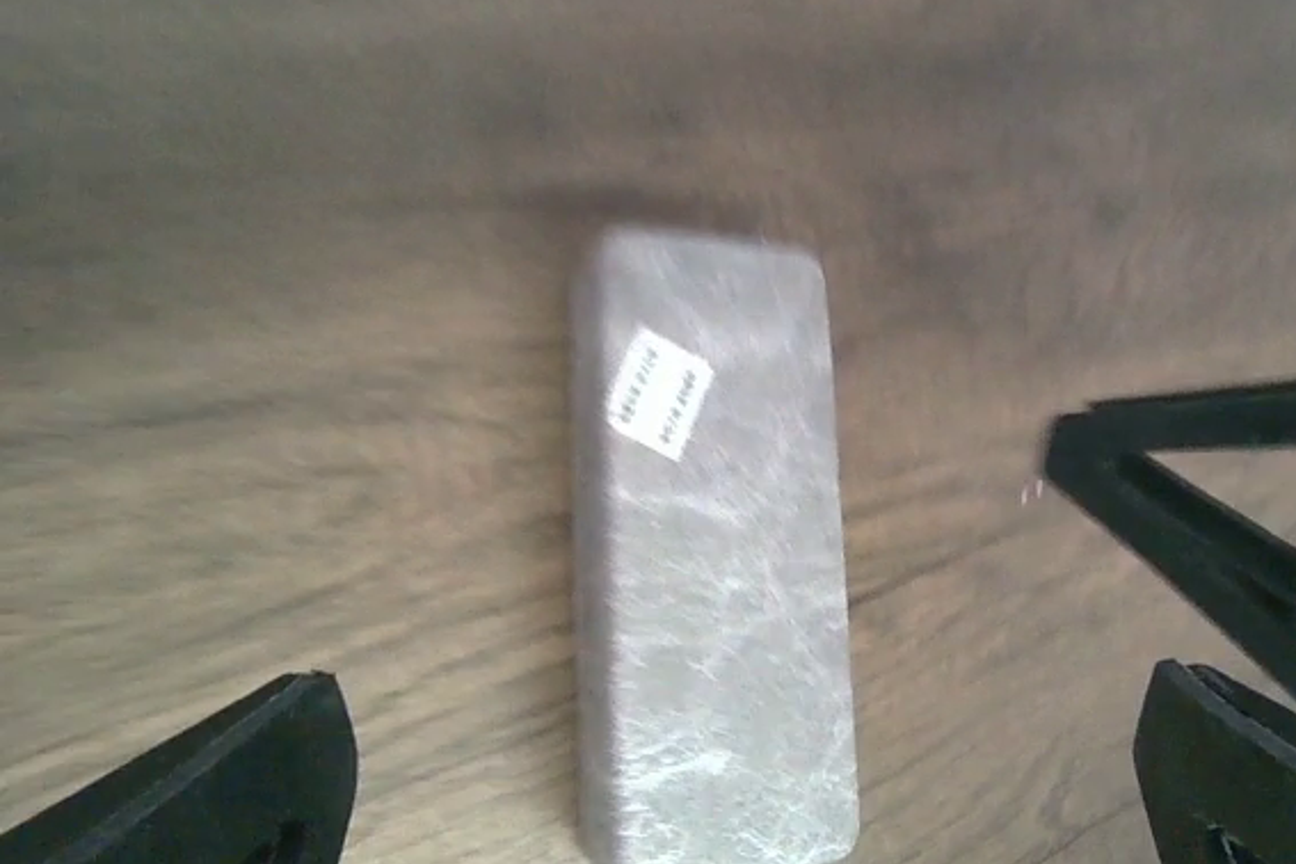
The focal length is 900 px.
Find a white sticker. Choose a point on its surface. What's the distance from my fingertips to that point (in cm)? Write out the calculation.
Where the fingertips would meet: at (746, 722), depth ≈ 9.5 cm
White sticker: at (657, 396), depth ≈ 22.0 cm
Forward = object depth - fingertip depth = 22.0 - 9.5 = 12.5 cm
Right of the fingertips ≈ -2.1 cm
Down from the fingertips ≈ -3.5 cm
Straight-line distance = sqrt(forward^2 + right^2 + down^2) = sqrt(12.5^2 + (-2.1)^2 + (-3.5)^2) = 13.1 cm
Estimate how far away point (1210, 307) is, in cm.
37.7
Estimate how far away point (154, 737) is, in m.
0.192
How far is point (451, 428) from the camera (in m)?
0.231
